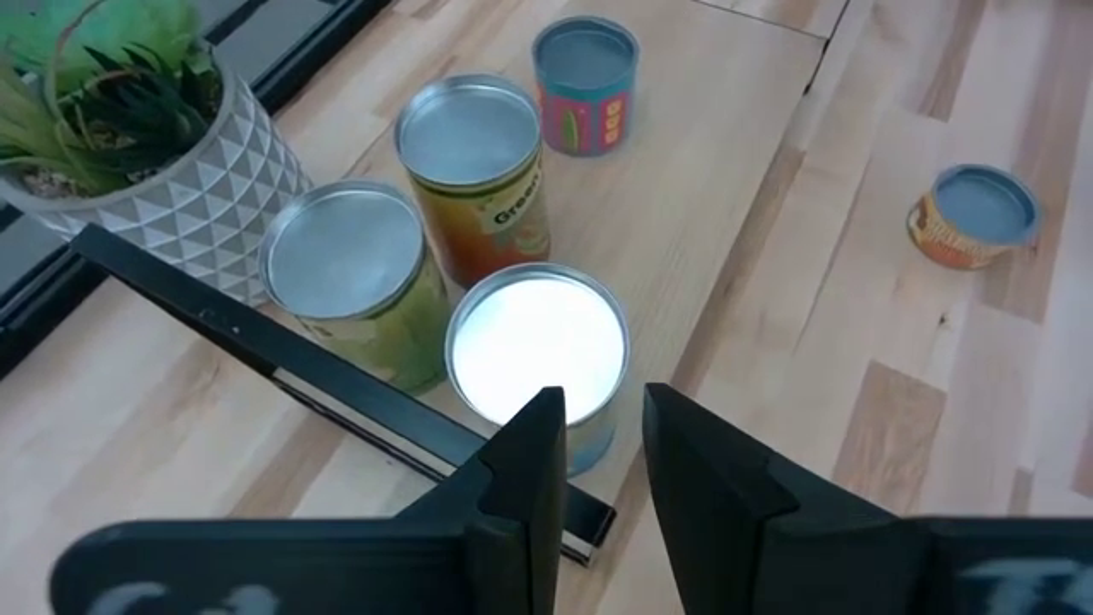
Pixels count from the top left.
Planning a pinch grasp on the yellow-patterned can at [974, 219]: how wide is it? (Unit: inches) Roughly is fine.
3 in
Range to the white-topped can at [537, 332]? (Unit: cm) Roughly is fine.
21 cm
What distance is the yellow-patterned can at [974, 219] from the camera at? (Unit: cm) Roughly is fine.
36 cm
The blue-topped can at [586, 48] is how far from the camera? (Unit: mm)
344 mm
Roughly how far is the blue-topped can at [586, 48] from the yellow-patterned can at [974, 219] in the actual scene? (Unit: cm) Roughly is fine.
28 cm
